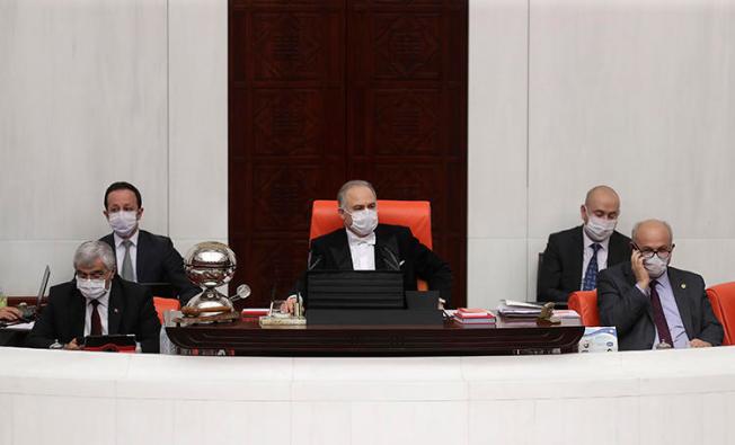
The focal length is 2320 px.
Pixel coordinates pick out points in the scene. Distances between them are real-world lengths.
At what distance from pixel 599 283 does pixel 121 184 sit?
4.45 m

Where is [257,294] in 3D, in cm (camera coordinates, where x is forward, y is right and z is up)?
(1608, -76, -50)

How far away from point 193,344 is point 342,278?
1.02 meters

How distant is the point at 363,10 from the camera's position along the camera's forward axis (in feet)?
52.2

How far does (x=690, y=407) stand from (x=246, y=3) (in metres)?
8.72

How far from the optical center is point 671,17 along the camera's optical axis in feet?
52.5

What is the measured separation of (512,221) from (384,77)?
1330mm

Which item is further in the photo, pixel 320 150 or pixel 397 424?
pixel 320 150

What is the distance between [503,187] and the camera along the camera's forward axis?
52.6 feet

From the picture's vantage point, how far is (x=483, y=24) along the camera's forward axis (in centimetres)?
1587

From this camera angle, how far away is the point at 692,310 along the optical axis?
35.8ft

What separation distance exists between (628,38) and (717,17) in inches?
25.6

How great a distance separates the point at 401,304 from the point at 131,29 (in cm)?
747

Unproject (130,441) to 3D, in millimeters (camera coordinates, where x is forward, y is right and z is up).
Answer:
(7363, -753, -694)

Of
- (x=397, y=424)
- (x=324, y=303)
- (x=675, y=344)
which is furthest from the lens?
(x=675, y=344)

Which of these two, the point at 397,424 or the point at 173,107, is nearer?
the point at 397,424

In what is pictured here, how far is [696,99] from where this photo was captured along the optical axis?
16.0 metres

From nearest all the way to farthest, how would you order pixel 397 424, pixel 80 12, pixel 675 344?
pixel 397 424 → pixel 675 344 → pixel 80 12

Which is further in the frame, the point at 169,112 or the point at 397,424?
the point at 169,112

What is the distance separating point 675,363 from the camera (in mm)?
7770

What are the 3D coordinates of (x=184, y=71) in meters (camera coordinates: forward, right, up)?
(15.80, -1.25, 1.03)

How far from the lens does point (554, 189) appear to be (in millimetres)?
16016

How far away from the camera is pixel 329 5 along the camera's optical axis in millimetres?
15859
